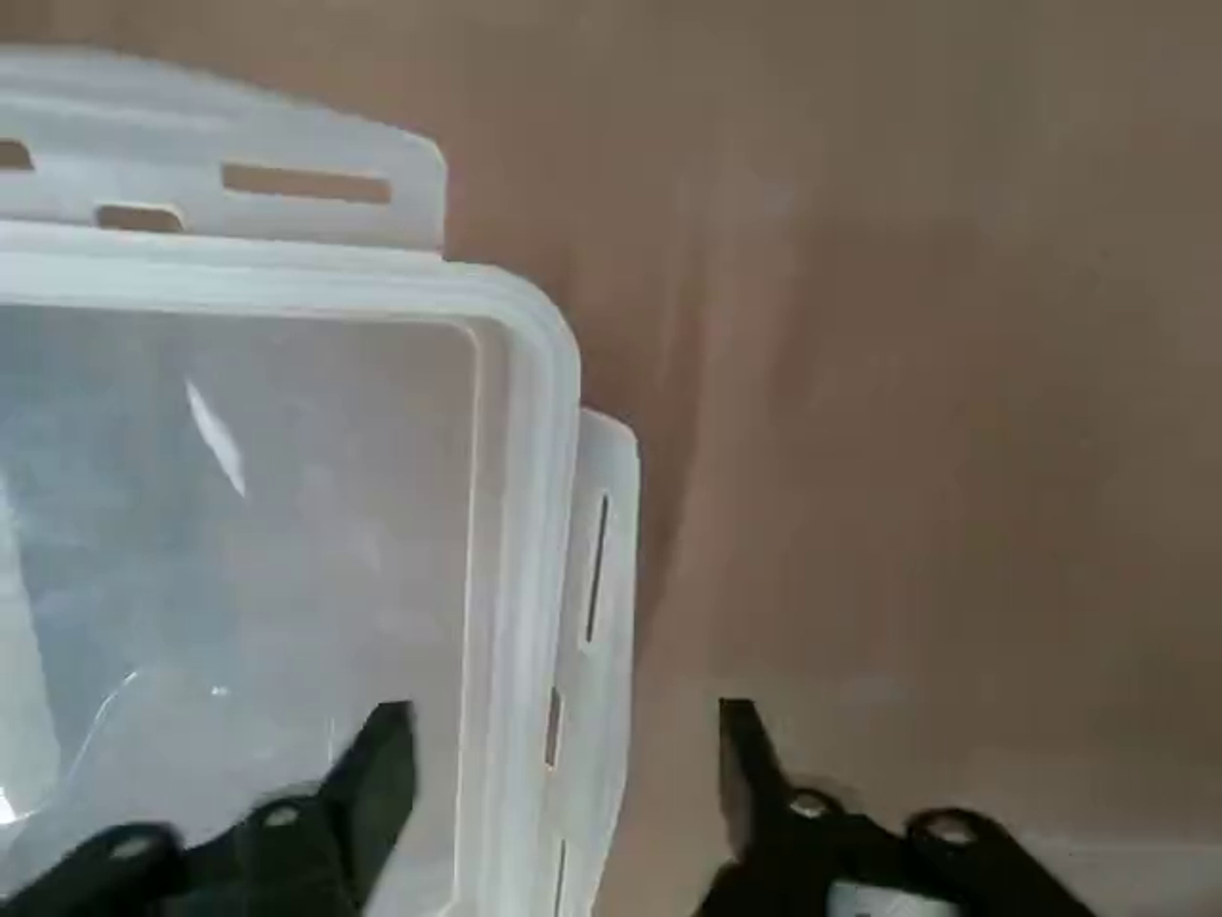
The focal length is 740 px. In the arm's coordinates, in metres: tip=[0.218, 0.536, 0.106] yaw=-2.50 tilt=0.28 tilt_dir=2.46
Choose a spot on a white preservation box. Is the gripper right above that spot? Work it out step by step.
White preservation box: pixel (312, 488)
Going straight down, the gripper lands at: (569, 597)
Error right in the picture ≈ -0.079 m
Error up in the picture ≈ 0.014 m
Picture right, in the arm's axes = (cos(yaw), sin(yaw)) = (cos(-2.50), sin(-2.50)) = (-0.801, -0.598)
Picture up, in the arm's axes = (-sin(yaw), cos(yaw)) = (0.598, -0.801)
Move = error right × picture right + error up × picture up = -0.079 × (-0.801, -0.598) + 0.014 × (0.598, -0.801) = (0.072, 0.036) m
Goal = tip + move = (0.218, 0.536) + (0.072, 0.036) = (0.290, 0.572) m
Length of the move = √(0.072² + 0.036²) = 0.080 m
Lined up (within 0.02 m)? 0.080 ≥ 0.02, so no
